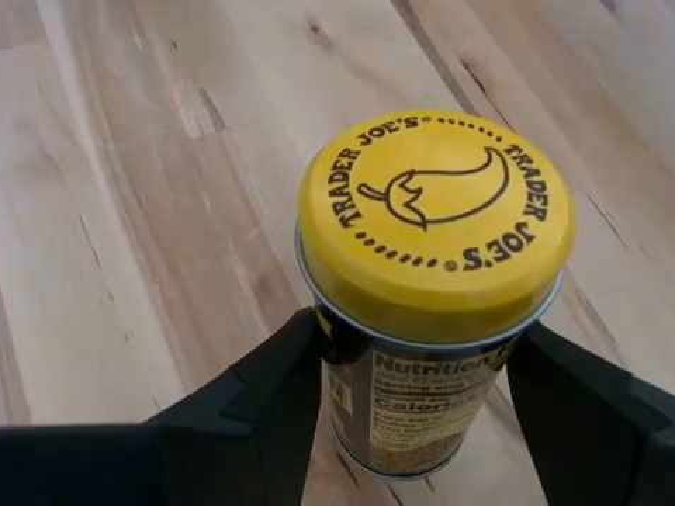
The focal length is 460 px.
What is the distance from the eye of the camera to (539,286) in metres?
0.067

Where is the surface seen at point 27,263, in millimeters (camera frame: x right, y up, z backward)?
(-125, -4, -194)

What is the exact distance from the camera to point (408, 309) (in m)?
0.067

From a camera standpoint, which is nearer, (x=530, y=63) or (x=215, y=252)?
(x=215, y=252)

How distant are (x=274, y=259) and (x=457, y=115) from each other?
4.94 inches

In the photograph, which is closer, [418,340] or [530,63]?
[418,340]

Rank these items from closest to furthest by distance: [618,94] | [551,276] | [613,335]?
1. [551,276]
2. [613,335]
3. [618,94]

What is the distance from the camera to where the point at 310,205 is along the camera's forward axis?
2.99 inches

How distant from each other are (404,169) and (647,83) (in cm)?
26.0

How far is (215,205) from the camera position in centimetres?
20.8

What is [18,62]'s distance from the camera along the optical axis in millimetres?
233

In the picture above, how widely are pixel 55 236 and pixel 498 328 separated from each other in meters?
0.193

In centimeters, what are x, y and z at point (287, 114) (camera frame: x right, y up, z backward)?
(-2.4, 6.9, -23.0)

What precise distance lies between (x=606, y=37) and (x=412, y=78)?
0.434 feet

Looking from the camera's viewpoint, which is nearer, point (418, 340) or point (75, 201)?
point (418, 340)

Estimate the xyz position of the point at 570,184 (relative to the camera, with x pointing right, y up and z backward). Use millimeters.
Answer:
(118, 35, -223)

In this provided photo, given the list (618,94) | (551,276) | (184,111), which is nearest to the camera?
(551,276)

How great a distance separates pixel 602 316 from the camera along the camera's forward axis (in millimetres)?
196

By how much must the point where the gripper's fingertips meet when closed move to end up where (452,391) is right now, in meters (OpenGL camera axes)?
(0.002, -0.007, 0.022)

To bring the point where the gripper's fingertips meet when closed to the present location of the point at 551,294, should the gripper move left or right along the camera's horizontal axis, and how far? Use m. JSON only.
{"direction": "right", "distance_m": 0.017}

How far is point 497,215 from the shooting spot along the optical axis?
0.234 feet

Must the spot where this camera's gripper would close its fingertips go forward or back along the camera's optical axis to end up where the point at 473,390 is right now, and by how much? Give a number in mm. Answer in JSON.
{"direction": "back", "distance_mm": 19}

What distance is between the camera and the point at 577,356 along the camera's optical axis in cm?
7.9

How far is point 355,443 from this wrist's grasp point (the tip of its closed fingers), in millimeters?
44

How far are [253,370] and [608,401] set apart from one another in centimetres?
5.5

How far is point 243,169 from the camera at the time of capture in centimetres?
21.6

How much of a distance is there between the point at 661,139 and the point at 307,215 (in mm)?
252
